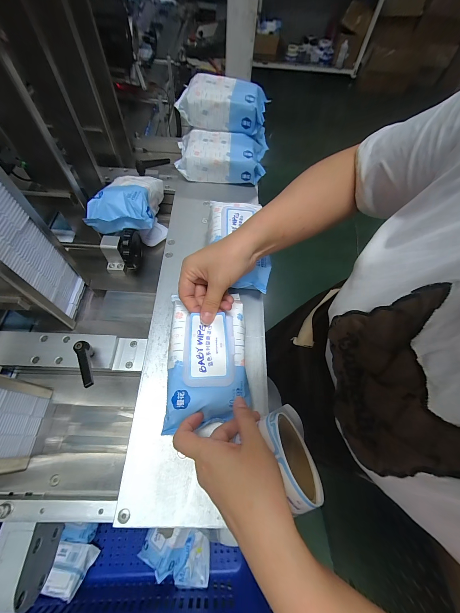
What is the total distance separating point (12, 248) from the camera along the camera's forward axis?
0.29 m

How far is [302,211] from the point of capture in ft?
1.00

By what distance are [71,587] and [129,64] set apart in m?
1.29

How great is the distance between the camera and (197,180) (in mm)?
541

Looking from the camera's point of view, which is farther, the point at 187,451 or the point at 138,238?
the point at 138,238

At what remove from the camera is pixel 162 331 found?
37.9 cm

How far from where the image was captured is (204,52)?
3.284ft

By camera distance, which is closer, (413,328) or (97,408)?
(413,328)

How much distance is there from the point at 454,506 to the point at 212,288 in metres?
0.26

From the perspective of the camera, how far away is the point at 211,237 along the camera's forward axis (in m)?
0.41

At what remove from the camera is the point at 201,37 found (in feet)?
3.14

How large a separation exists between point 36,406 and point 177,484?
0.23m

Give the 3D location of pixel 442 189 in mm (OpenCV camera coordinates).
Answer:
(174, -96, 202)

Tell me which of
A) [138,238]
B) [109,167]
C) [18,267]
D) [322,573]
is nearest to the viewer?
[322,573]

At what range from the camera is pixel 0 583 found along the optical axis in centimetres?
27.7

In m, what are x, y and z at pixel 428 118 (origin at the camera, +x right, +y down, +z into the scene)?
(0.186, -0.176, 0.230)

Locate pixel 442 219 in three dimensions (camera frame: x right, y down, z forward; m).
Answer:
(0.166, -0.068, 0.193)

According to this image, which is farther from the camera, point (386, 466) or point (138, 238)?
point (138, 238)

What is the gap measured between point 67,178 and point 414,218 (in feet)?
1.54

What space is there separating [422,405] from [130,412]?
0.35 m

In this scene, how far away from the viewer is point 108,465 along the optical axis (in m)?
0.33

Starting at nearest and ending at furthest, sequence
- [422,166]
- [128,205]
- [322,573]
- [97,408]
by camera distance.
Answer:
[322,573]
[422,166]
[97,408]
[128,205]

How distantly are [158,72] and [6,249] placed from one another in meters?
0.92
